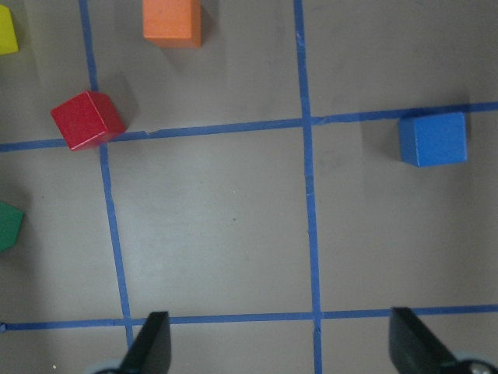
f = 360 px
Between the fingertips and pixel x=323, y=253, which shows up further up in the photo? Pixel x=323, y=253
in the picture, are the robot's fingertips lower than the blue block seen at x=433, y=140 Yes
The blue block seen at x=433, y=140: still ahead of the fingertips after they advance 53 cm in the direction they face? No
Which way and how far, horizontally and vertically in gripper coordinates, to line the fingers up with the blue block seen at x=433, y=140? 17.1 cm to the right, 8.1 cm up
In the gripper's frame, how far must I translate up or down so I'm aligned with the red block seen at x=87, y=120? 10.3 cm up
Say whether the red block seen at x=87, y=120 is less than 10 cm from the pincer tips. No
